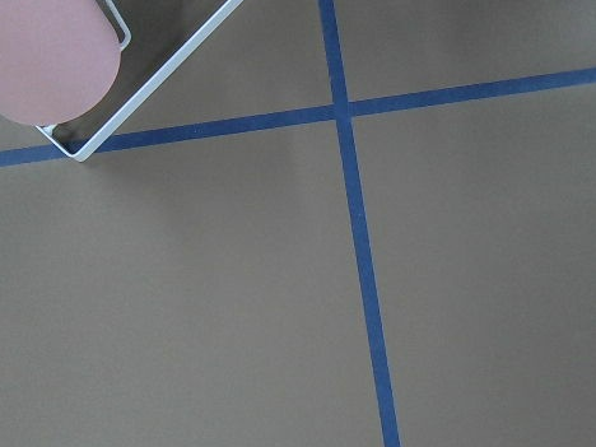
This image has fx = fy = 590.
[request] pixel (585, 256) further than 20 centimeters from cam
Yes or no?
[reply] yes
[request] Determine whether pixel (178, 236) is located at a distance greater than 30 centimeters from the camera. Yes or no?
[reply] yes
[request] Please compare pixel (92, 93) and pixel (236, 339) and say which is nearer to the camera.
[reply] pixel (92, 93)
[request] How far are pixel (470, 313) and pixel (473, 212) from each other? A rough figure will do.
[reply] 7 centimeters
